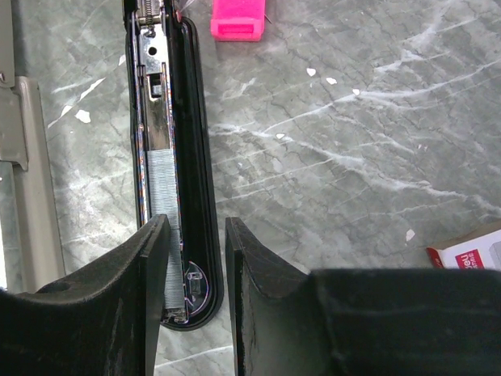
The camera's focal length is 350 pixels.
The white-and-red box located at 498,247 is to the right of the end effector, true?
Yes

